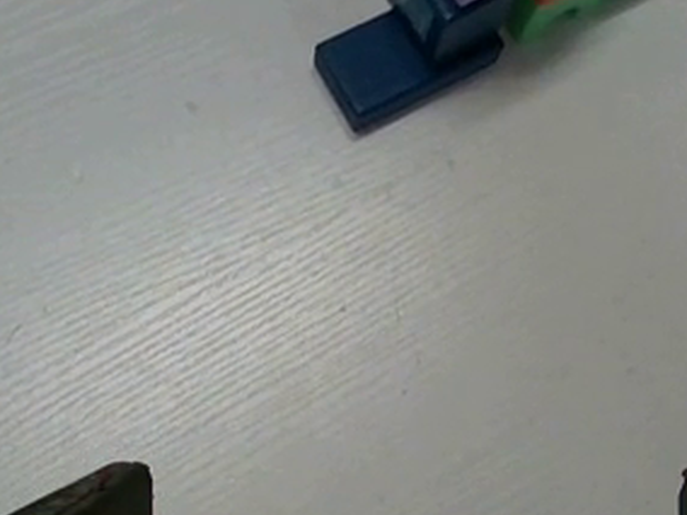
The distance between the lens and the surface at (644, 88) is 0.353 m.
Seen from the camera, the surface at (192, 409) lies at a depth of 0.310 m.
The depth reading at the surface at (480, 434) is 0.315 m.
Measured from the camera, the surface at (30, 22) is 0.338 m away.
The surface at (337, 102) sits 0.340 m from the camera.
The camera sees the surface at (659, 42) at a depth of 0.359 m.
